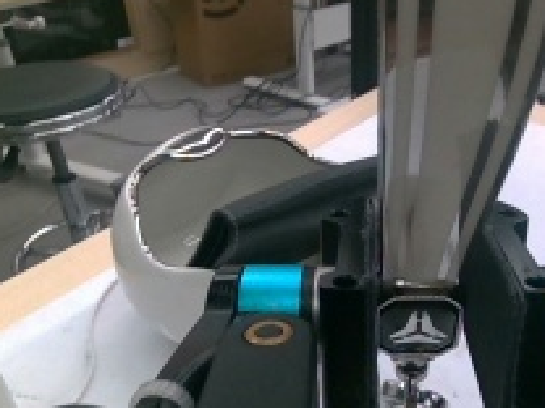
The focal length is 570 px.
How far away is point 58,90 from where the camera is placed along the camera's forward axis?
116.0 cm

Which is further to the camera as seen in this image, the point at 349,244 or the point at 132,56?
the point at 132,56

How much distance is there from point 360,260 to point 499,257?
0.022 metres

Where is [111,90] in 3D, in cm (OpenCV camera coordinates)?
(-30.2, -21.7, 118.0)

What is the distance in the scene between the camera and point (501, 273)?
3.14 inches

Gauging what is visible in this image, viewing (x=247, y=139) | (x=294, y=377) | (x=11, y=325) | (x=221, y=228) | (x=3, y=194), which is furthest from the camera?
(x=3, y=194)

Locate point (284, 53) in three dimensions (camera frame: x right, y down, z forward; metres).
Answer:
(0.069, -0.724, 2.826)

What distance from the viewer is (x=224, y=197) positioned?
1.142 ft

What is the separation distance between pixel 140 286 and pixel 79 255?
20.6 cm

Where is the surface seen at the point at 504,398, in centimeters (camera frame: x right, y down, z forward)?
(3.4, 2.9, 7.9)

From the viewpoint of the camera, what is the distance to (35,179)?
2013mm

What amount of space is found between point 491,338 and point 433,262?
0.61 inches

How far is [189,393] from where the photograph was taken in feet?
0.239

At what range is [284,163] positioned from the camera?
1.164 ft

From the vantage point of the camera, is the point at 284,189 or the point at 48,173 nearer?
the point at 284,189

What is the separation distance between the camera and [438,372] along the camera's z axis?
0.307 metres

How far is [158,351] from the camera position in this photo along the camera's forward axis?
0.327 metres

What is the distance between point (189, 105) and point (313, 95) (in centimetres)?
52.2

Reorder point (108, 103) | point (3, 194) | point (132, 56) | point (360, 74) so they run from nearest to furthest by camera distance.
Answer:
point (108, 103), point (360, 74), point (3, 194), point (132, 56)

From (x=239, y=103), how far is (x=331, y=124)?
1.874m

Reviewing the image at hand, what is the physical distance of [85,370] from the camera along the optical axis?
0.322 m

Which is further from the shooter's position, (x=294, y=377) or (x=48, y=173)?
(x=48, y=173)

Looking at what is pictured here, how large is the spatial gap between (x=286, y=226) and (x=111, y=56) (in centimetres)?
261.1
